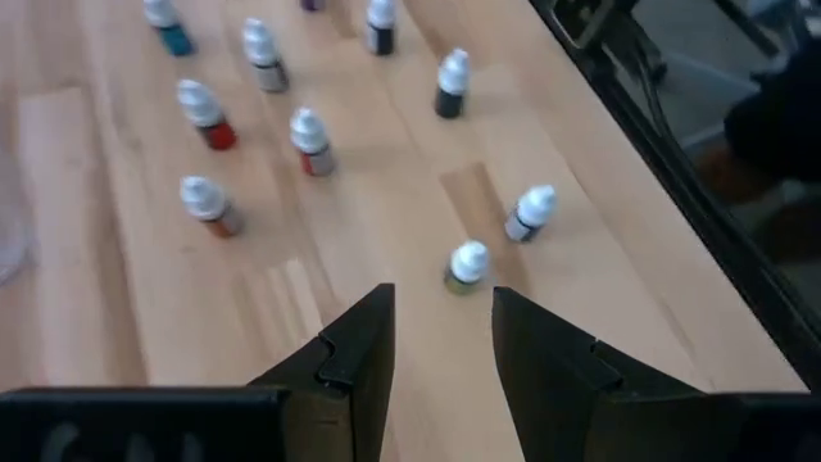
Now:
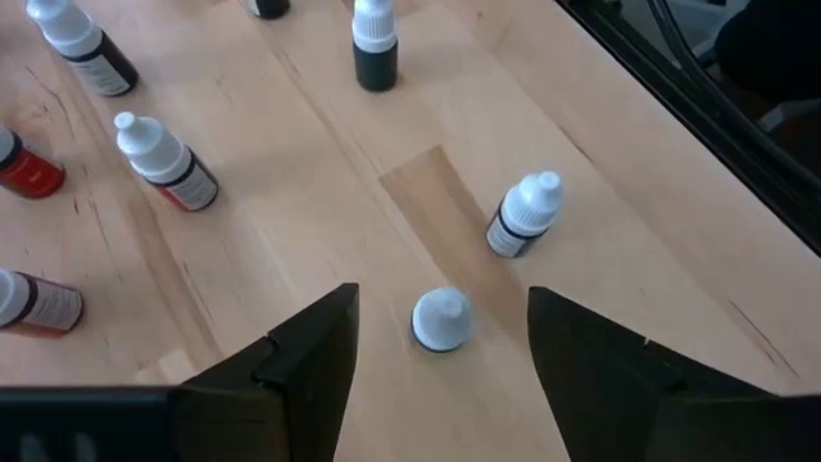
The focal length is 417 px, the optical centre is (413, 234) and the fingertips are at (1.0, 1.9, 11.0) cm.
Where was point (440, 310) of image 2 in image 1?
[471, 253]
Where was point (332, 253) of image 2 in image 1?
[402, 220]
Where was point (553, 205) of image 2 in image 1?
[551, 207]
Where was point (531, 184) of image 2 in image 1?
[538, 193]
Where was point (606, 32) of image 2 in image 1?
[610, 98]
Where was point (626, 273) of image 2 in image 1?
[593, 265]
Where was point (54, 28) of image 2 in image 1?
[259, 48]
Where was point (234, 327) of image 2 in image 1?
[333, 254]
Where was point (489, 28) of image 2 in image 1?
[530, 87]
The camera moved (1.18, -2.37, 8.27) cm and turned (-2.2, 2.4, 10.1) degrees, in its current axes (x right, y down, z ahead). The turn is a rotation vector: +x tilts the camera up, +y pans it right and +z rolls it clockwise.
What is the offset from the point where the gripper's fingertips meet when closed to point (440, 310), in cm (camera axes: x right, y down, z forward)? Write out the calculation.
Same point in image 1: (471, 253)
Lens distortion: small
Without the rotation = (471, 253) rotated by (2.2, -2.4, -10.1) degrees = (454, 228)
Disparity in y = 228 - 310 = -82 px
Pixels from centre = 228 - 234 = -6 px
Depth = (focal length × move down - pixels from centre × move ahead) / disparity = (417 × (-2.37) - (-6) × 8.27) / (-82) = (-988.29 - (-49.62)) / (-82) = -938.67 / (-82) = 11.4 cm
Right of the camera = (x - centre x) × depth / focal length = (440 - 413) × 11.4 / 417 = 0.7 cm
Down from the camera = (y - centre y) × depth / focal length = (310 - 234) × 11.4 / 417 = 2.1 cm
From the fingertips = (right, down, depth) - fingertips = (0.7, 2.1, 11.4) - (1.0, 1.9, 11.0) = (-0.3, 0.2, 0.4) cm
Between the fingers? yes
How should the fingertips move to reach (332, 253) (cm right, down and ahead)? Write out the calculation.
Same point in image 1: (402, 220)
Lens distortion: small
Without the rotation = (402, 220) rotated by (2.2, -2.4, -10.1) degrees = (381, 208)
Disparity in x = 381 - 332 = 49 px
Pixels from centre = 381 - 413 = -32 px
Depth = (focal length × move right - pixels from centre × move ahead) / disparity = (417 × 1.18 - (-32) × 8.27) / 49 = (492.06 - (-264.64)) / 49 = 756.7 / 49 = 15.4 cm
Right of the camera = (x - centre x) × depth / focal length = (332 - 413) × 15.4 / 417 = -3.0 cm
Down from the camera = (y - centre y) × depth / focal length = (253 - 234) × 15.4 / 417 = 0.7 cm
From the fingertips = (right, down, depth) - fingertips = (-3.0, 0.7, 15.4) - (1.0, 1.9, 11.0) = (-4.0, -1.2, 4.4) cm
Between the fingers? no
